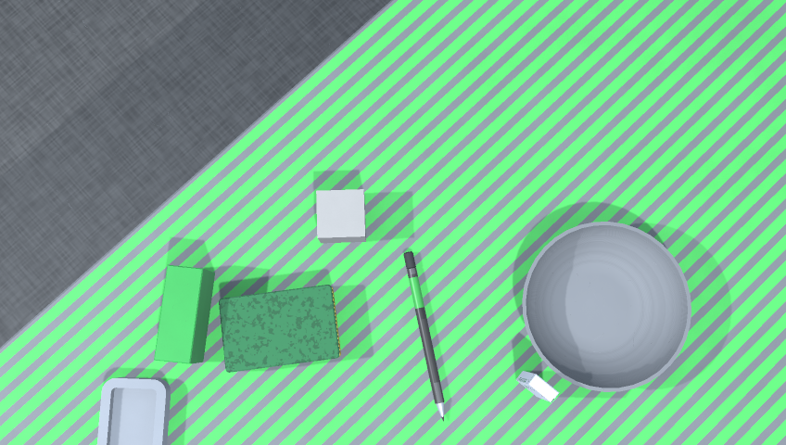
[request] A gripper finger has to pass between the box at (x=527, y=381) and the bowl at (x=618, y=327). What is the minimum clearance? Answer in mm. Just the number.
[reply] 12
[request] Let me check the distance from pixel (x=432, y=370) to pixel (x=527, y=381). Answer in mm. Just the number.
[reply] 83
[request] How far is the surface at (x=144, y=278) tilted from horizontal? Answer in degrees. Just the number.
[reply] 0
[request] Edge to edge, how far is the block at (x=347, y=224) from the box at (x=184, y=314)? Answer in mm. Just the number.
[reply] 92
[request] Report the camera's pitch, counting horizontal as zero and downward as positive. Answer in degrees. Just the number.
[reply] 82
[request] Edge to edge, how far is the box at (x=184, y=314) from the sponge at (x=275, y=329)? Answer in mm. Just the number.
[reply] 11
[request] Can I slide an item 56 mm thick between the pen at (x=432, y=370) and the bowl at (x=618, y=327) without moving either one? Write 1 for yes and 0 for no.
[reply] 1
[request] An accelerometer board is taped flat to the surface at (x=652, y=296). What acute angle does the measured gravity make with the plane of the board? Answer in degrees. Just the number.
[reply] 53
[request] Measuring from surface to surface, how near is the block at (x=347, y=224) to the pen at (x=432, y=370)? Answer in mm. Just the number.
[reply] 33
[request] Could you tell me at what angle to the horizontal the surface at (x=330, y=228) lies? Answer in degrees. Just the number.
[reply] 0
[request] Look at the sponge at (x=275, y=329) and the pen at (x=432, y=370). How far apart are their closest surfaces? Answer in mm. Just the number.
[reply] 64
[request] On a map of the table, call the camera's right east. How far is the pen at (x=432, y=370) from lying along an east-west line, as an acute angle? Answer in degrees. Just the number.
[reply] 78
